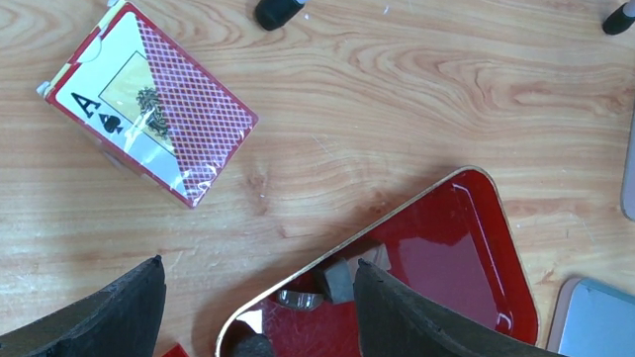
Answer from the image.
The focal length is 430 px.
Suppose the picture is rotated 270 degrees clockwise. Is the box located at (163, 118) then in the top or bottom half? Answer: Bottom
In the picture, is moving to the box located at (163, 118) from the centre a move towards or away from the right edge? Answer: Away from
